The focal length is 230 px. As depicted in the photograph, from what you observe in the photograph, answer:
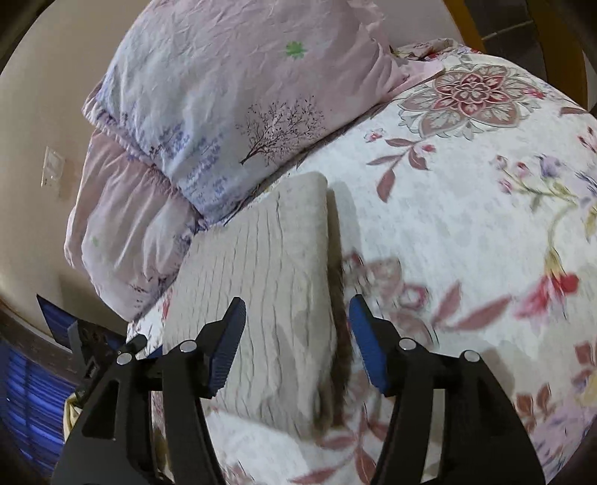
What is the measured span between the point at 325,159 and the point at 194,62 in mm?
225

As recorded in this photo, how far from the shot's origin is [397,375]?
0.211ft

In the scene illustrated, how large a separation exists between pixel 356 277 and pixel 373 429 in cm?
11.7

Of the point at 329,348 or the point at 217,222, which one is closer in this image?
the point at 329,348

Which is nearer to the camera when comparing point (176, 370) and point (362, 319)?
point (176, 370)

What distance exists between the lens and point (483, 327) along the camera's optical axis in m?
0.096

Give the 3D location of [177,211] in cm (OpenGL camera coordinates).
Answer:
(-22.5, 5.8, -38.9)

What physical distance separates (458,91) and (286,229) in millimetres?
267

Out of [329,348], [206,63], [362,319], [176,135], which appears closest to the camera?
[362,319]

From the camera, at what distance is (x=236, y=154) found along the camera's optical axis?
30.9cm

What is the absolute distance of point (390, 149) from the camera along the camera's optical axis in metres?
0.218

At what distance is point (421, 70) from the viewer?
23.4cm

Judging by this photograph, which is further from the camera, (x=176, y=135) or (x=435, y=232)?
(x=176, y=135)

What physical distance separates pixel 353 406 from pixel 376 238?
0.131 metres

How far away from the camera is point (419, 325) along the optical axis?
4.96 inches

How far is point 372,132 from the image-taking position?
0.251 metres

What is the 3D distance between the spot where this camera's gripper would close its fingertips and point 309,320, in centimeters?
1.6

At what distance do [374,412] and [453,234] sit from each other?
13.2 cm

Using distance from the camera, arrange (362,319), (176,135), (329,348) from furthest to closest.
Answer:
(176,135) > (329,348) > (362,319)

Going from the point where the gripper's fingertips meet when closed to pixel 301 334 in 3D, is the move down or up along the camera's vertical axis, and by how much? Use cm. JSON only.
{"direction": "down", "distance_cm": 2.0}

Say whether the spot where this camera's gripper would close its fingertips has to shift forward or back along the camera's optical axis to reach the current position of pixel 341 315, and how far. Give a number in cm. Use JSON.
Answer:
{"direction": "forward", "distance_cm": 4.0}

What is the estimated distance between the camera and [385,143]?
0.227 metres

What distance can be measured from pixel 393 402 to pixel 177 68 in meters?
0.414

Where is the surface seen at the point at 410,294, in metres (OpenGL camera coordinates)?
(0.076, -0.035, -0.140)

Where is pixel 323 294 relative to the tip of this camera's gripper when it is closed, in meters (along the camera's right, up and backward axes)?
(0.016, 0.003, -0.020)

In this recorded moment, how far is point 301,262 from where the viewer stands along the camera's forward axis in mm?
166

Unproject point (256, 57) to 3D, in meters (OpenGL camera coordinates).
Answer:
(-0.049, 0.223, -0.209)
